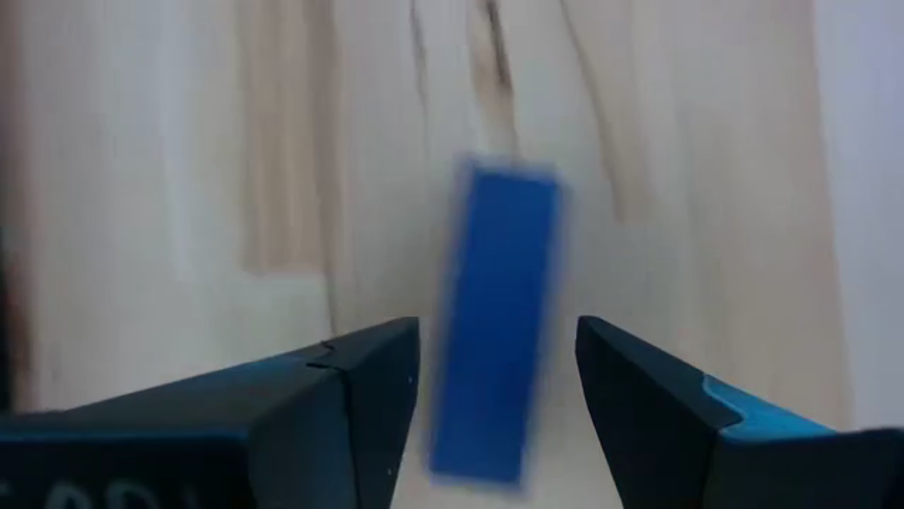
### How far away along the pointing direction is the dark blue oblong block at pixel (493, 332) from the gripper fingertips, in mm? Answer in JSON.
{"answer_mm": 8}

